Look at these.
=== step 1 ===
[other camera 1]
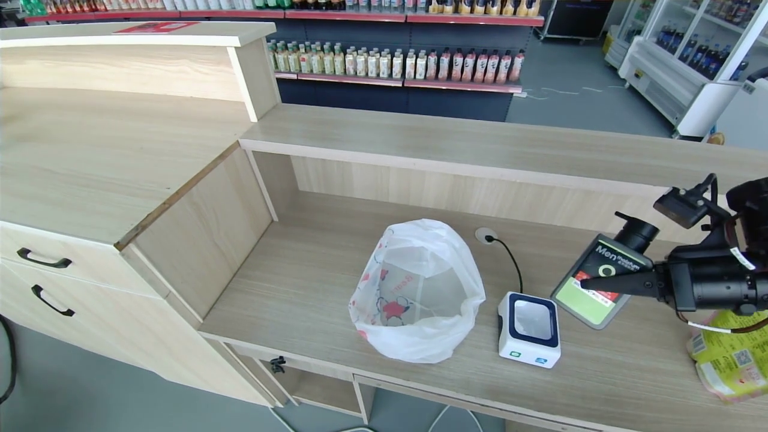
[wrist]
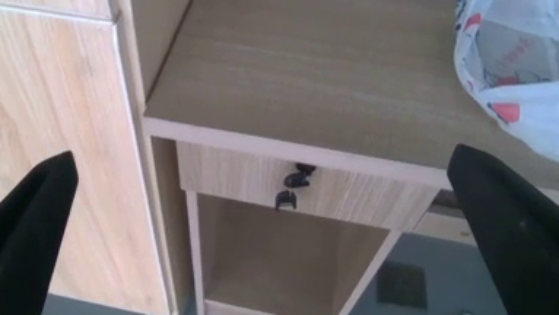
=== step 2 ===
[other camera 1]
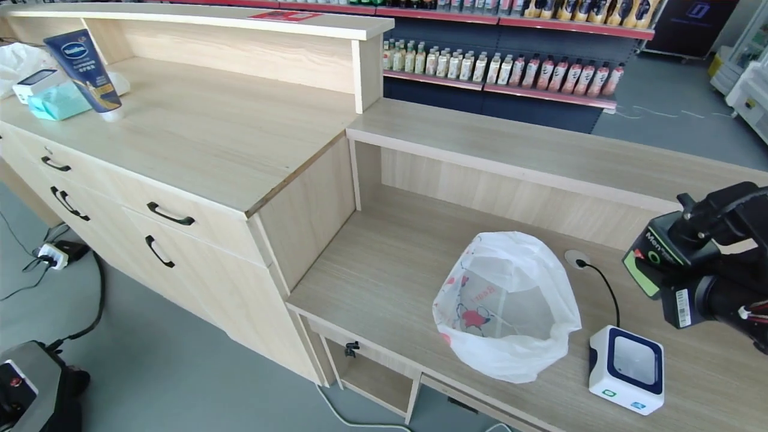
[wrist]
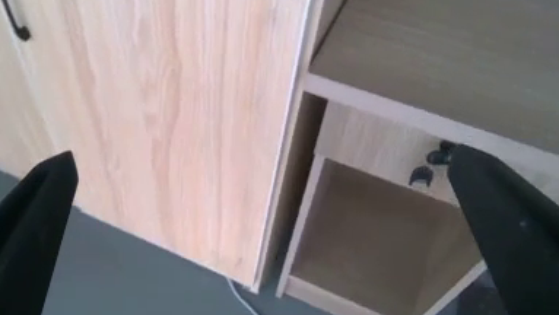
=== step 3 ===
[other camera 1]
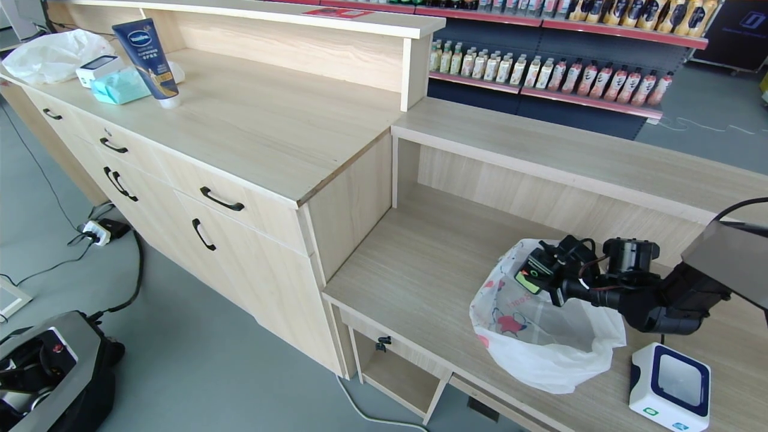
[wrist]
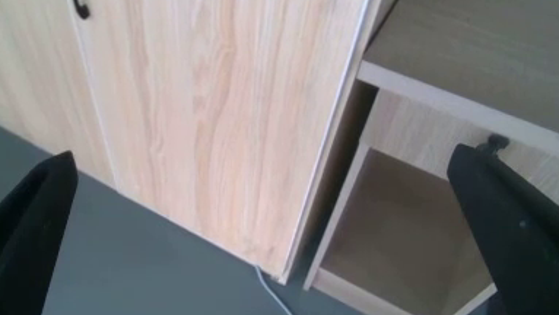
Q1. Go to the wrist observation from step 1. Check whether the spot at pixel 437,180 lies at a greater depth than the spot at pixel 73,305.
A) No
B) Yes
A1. A

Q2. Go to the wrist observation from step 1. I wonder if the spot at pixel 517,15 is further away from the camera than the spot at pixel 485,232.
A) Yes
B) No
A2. A

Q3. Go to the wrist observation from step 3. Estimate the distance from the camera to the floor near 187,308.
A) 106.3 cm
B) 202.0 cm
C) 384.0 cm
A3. A

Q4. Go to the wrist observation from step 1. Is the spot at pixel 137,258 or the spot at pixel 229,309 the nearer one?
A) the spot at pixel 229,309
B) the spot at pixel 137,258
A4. B

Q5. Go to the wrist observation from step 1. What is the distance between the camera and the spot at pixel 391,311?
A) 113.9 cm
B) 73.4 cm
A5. A

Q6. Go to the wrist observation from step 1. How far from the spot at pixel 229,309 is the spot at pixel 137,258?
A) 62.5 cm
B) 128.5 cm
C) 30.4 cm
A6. C

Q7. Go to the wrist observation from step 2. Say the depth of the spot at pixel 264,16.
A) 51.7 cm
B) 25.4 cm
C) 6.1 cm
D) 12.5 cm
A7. A

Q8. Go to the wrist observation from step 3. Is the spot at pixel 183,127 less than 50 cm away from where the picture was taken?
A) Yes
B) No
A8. B

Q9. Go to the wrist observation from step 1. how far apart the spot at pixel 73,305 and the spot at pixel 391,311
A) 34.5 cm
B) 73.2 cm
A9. B

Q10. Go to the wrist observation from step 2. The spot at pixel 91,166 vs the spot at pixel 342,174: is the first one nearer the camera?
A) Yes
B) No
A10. A

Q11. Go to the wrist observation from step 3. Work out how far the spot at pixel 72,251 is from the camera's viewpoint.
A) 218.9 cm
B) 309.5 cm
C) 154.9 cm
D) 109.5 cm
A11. D

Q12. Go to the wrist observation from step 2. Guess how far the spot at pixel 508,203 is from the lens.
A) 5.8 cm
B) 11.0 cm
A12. B

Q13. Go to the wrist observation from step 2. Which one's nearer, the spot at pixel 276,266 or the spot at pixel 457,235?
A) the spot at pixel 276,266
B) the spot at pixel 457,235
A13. B

